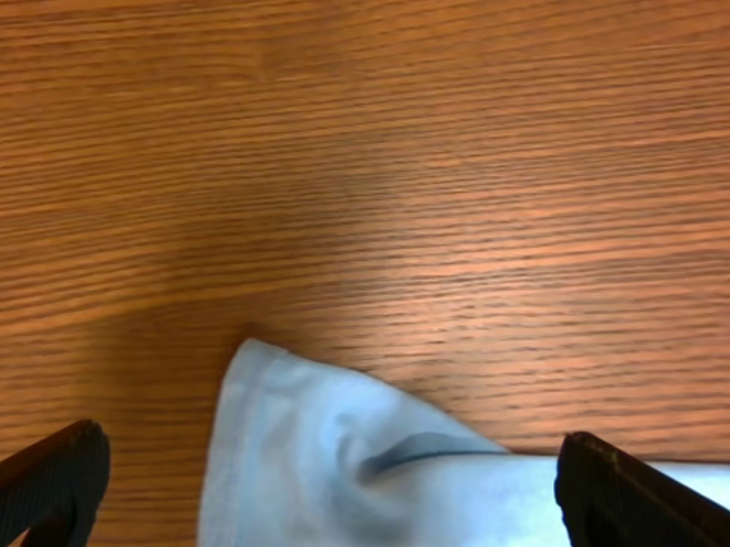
Is the separation between the cloth at pixel (x=345, y=468) and the tool tip below 0.11 m?
=> Yep
